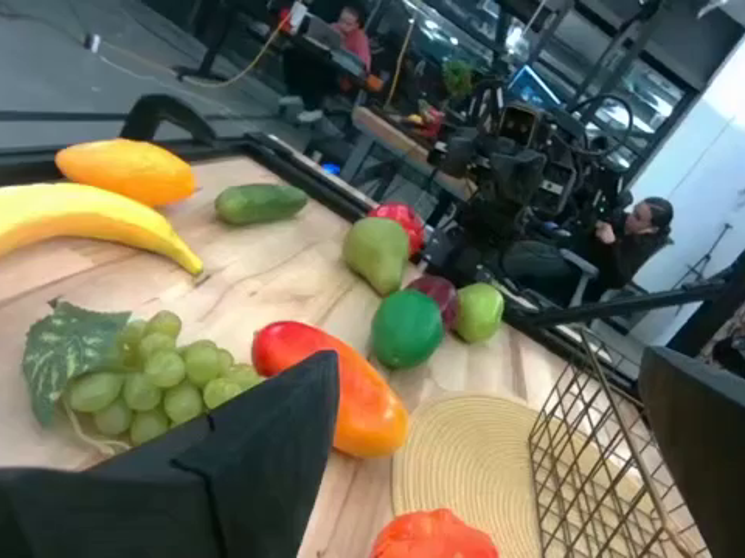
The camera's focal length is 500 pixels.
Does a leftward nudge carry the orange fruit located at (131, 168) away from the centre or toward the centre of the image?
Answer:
Away from the centre.
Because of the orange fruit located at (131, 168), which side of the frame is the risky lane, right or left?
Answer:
Left.
